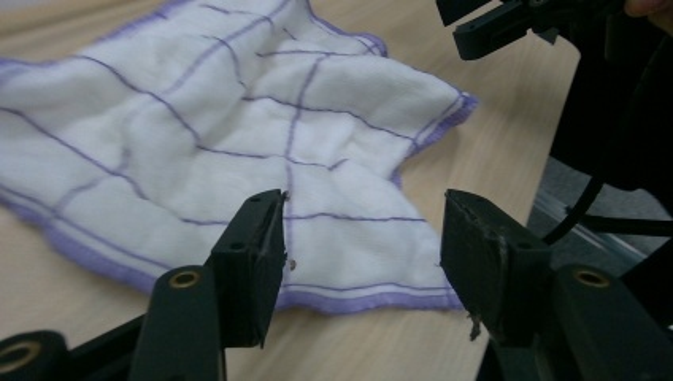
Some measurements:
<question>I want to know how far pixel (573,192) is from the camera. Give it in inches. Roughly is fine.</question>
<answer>About 49 in</answer>
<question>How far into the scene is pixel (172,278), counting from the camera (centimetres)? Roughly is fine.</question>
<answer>About 7 cm</answer>
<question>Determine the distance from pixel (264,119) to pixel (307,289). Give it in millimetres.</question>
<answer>About 103 mm</answer>
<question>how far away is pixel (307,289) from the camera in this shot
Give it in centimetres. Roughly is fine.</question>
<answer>About 15 cm</answer>
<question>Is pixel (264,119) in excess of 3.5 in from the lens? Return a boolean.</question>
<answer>True</answer>
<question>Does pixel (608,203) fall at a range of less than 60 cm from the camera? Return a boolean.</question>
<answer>False</answer>
